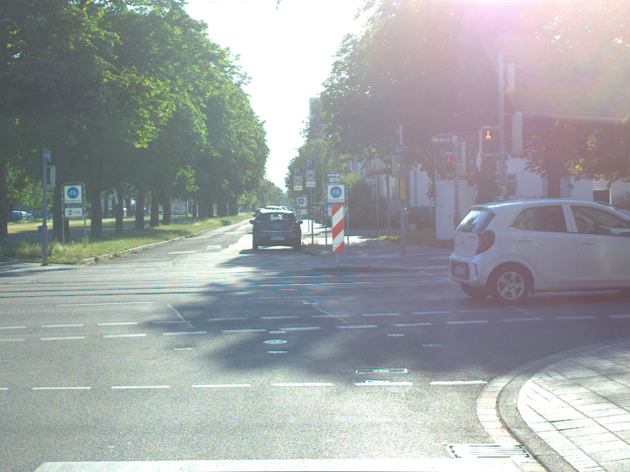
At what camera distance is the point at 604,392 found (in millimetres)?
10785

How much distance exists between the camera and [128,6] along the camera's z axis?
174 ft

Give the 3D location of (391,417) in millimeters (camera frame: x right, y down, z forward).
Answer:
(569, 1342, 10063)

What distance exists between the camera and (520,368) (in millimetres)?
12816

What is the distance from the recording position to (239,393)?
1124 cm

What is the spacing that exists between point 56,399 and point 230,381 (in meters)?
1.68

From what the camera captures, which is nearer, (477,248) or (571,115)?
(477,248)

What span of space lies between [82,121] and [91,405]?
118 feet

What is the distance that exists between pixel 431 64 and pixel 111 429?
1328 inches

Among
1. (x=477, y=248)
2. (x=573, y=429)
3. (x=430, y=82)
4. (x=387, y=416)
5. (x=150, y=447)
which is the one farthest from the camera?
(x=430, y=82)

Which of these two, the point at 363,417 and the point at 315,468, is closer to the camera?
the point at 315,468

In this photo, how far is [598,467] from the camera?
26.7 feet

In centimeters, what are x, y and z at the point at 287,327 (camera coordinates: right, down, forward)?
(-34, 111, 1643)

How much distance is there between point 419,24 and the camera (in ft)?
167

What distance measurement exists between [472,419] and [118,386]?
133 inches

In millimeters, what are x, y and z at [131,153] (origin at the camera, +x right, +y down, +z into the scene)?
(-8803, -3904, 64660)

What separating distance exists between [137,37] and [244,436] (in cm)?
4346

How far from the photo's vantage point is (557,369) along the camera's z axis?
12.7m

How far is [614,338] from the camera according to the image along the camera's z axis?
49.8 ft

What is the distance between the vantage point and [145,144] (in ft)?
216

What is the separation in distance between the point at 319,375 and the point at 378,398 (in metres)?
1.45

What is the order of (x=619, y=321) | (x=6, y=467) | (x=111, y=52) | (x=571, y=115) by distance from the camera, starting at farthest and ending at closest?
(x=111, y=52) > (x=571, y=115) > (x=619, y=321) > (x=6, y=467)

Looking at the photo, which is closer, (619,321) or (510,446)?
(510,446)
